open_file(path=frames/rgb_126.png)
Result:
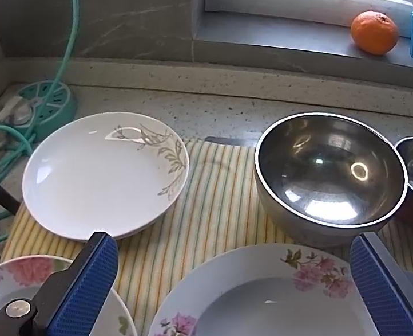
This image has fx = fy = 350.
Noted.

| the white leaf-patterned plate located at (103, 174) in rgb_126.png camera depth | 381 millimeters |
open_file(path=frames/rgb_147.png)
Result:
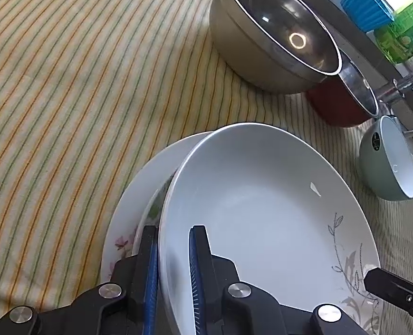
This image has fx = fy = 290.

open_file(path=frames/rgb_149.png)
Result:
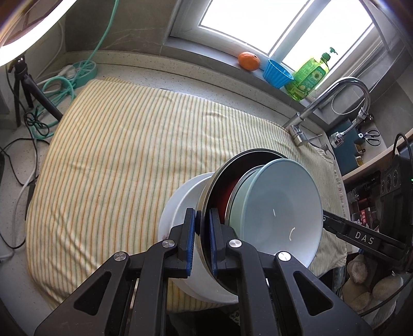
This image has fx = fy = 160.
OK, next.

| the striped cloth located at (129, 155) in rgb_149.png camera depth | 231 millimeters |
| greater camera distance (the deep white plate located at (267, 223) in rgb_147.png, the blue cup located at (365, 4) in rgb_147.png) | the blue cup |
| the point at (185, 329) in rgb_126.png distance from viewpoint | 251 millimeters |
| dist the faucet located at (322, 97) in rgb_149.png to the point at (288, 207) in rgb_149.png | 378 millimeters |
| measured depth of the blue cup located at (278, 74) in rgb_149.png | 405 millimeters |
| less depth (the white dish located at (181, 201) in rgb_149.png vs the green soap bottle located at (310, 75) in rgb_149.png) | the white dish |
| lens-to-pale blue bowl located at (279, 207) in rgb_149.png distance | 138 millimeters |
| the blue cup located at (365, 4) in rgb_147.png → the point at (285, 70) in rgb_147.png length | 365 millimeters |
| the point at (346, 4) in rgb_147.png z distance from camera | 448 millimeters |
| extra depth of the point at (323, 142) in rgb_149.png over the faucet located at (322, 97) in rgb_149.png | 293 millimeters |
